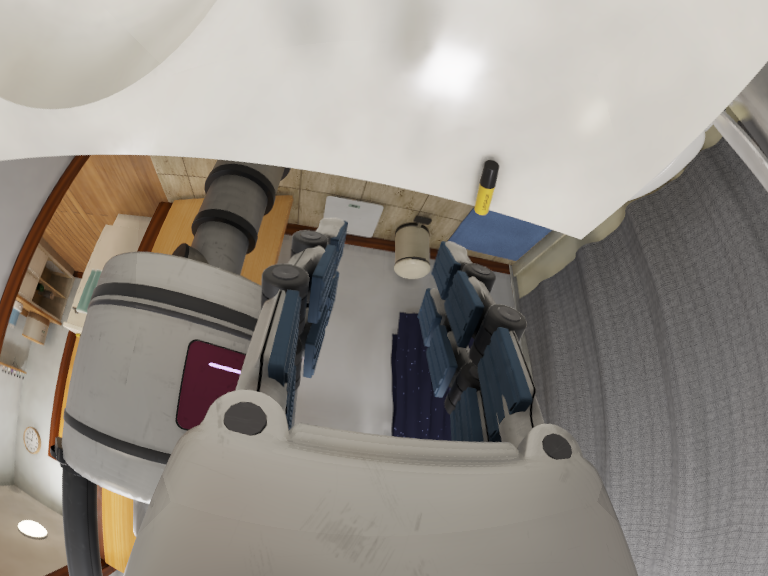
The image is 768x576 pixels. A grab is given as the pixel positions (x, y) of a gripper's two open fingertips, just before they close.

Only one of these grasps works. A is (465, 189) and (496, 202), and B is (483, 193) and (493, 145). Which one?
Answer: A

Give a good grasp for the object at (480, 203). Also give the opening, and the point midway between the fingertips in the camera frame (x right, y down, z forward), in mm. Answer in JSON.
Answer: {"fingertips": [[466, 184], [502, 186]], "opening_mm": 37, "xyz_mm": [100, -102, 292]}

